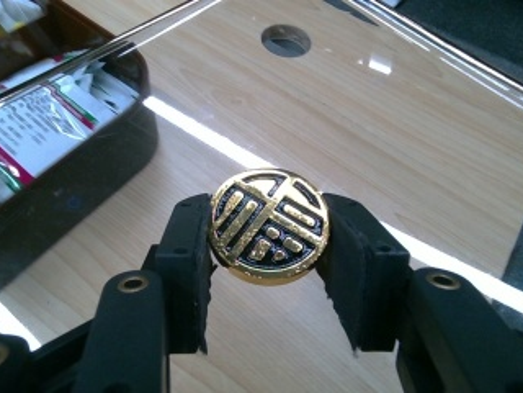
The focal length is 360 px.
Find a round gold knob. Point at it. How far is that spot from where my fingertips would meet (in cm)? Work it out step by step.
Where the fingertips would meet: at (262, 217), depth ≈ 11.2 cm
Round gold knob: at (270, 212), depth ≈ 9.5 cm
Ahead = object depth − fingertip depth = 9.5 − 11.2 = -1.7 cm
Right of the fingertips ≈ 0.1 cm
Down from the fingertips ≈ -0.2 cm
Distance = √(ahead² + right² + down²) = √((-1.7)² + 0.1² + (-0.2)²) = 1.7 cm
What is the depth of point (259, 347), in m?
0.212
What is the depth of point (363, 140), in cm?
29.6
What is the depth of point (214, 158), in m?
0.276
